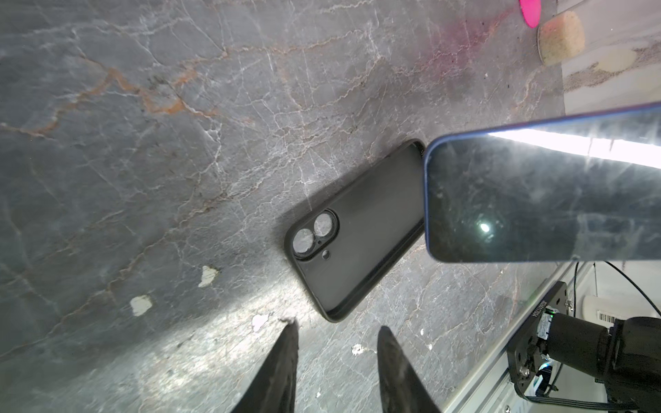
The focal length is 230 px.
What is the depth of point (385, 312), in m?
0.195
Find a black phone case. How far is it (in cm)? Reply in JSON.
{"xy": [375, 211], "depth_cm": 18.9}
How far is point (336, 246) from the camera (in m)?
0.169
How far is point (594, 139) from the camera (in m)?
0.097
